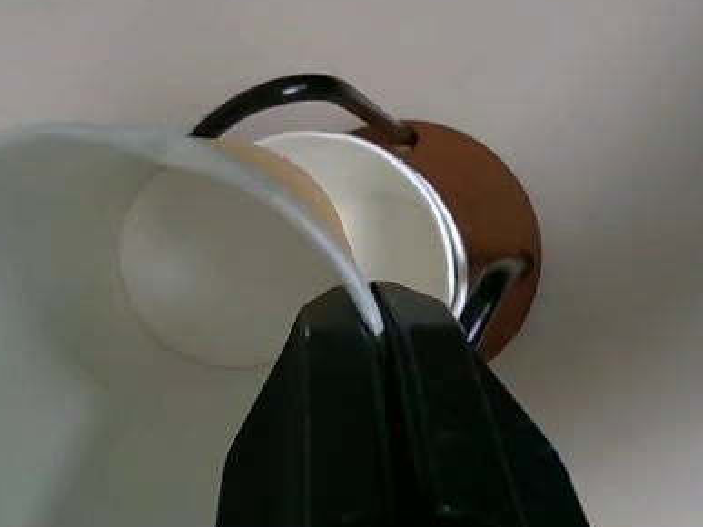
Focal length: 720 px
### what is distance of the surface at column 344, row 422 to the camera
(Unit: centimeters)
6.6 centimetres

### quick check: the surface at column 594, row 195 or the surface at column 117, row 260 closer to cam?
The surface at column 117, row 260

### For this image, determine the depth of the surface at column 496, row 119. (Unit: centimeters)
27.4 centimetres

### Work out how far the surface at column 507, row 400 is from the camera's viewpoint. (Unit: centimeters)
7.1 centimetres

